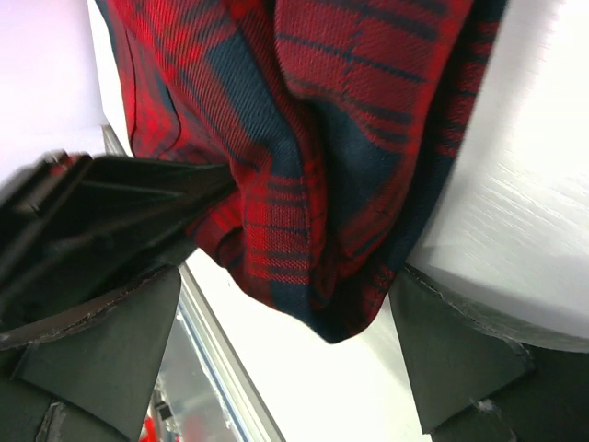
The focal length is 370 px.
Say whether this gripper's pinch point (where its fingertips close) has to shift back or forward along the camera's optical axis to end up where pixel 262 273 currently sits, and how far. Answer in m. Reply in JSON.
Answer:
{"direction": "back", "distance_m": 0.032}

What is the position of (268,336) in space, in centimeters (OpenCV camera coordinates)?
(-2.0, 8.1, 25.7)

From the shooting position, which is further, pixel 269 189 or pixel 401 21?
pixel 269 189

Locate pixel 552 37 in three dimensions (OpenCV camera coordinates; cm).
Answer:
(5.5, -4.0, 7.8)

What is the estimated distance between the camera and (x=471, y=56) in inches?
3.57

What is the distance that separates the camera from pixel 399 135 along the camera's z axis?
0.305 feet

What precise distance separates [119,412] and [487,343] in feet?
0.310

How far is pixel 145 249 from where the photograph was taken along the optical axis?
0.159 m

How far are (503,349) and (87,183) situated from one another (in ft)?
0.545

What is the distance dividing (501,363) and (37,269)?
0.477 ft

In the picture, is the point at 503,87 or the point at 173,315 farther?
the point at 173,315

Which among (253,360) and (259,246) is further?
(253,360)

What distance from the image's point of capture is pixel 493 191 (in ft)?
0.317

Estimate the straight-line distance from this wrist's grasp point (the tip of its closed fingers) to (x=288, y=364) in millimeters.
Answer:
115

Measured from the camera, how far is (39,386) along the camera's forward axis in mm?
68

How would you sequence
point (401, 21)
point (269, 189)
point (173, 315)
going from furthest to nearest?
point (173, 315) → point (269, 189) → point (401, 21)

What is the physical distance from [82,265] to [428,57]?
0.462ft

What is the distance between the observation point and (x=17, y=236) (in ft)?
0.431

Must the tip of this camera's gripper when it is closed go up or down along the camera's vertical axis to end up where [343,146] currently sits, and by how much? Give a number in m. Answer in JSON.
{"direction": "up", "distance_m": 0.040}

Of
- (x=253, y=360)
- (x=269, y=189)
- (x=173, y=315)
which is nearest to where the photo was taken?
(x=269, y=189)

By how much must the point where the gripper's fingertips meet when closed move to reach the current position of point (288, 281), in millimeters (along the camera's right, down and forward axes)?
(3, -1, -36)

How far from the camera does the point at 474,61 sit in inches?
3.58

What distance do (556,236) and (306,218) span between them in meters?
0.063

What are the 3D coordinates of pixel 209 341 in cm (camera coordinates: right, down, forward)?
(-9.0, 12.3, 37.3)

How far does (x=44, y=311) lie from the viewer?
5.20 inches

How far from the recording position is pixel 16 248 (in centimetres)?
12.6
